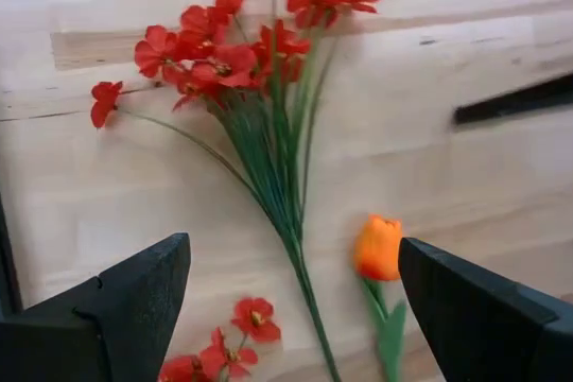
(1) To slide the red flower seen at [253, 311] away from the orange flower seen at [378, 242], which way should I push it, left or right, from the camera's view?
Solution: left
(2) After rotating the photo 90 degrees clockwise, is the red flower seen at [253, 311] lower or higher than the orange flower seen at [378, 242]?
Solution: higher
